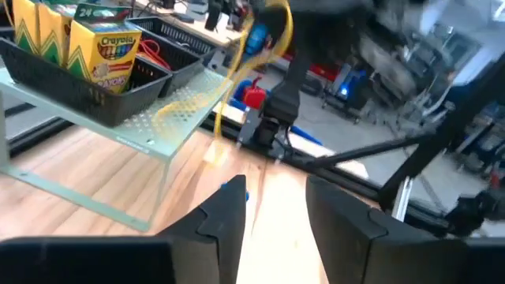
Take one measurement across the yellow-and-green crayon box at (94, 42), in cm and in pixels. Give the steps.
True size ≈ 7.2 cm
Edge pixels: (70, 36), (135, 53)
Size in pixels = √((135 − 70)² + (53 − 36)²) = 67 px
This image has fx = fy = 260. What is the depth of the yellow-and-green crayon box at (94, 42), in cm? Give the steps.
Distance from the camera = focal length × true size / size in pixels = 260 × 7.2 / 67 = 27.9 cm
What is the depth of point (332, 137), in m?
2.973
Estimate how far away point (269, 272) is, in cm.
40.0
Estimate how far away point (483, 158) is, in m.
4.019
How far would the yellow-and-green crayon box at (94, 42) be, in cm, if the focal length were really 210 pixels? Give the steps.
Distance from the camera = focal length × true size / size in pixels = 210 × 7.2 / 67 = 22.6 cm
